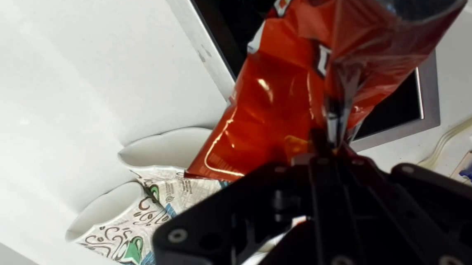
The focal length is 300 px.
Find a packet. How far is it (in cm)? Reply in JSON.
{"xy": [358, 21], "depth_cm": 11.8}
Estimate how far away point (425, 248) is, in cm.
7.3
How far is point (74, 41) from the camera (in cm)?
24.4
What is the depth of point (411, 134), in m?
0.319
